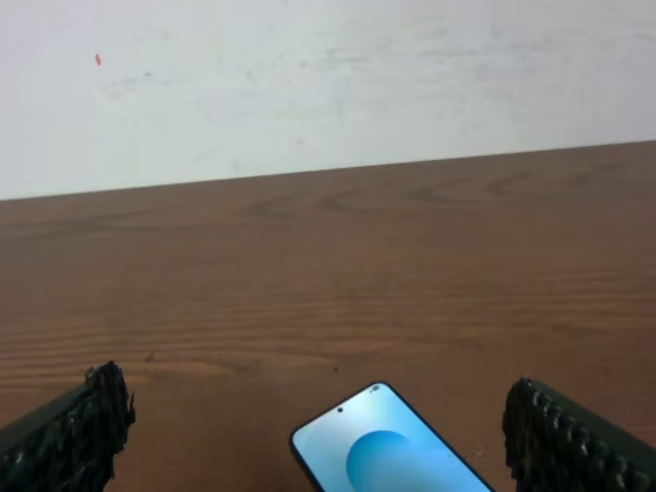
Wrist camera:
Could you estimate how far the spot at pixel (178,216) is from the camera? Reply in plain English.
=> Measured from the camera, the spot at pixel (178,216) is 20.6 inches away.
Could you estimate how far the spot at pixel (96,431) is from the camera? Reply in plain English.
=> Measured from the camera, the spot at pixel (96,431) is 3.3 inches away.
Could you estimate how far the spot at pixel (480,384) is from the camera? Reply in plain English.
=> Measured from the camera, the spot at pixel (480,384) is 11.8 inches away.
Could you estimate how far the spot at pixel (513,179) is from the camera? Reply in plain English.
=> Measured from the camera, the spot at pixel (513,179) is 22.2 inches away.
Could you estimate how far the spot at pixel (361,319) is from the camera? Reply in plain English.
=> Measured from the camera, the spot at pixel (361,319) is 14.1 inches away.
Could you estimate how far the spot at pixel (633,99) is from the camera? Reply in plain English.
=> Measured from the camera, the spot at pixel (633,99) is 24.3 inches away.
